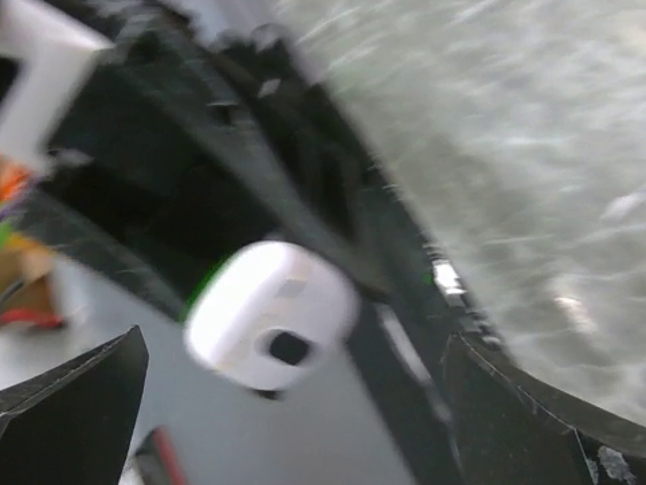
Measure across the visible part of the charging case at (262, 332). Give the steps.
Physical span ≈ 5.1 cm
Endpoints: (233, 380), (312, 253)
Span in pixels = sqrt((312 - 233)^2 + (380 - 253)^2) = 150 px
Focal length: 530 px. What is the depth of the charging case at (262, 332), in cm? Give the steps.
Distance from the camera = focal length * physical span / span in pixels = 530 * 5.1 / 150 = 18.0 cm
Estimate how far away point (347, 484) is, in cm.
44.8
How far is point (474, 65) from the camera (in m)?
0.399
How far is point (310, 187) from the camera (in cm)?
20.1
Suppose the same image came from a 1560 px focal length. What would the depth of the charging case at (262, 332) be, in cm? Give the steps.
Distance from the camera = focal length * physical span / span in pixels = 1560 * 5.1 / 150 = 53.0 cm
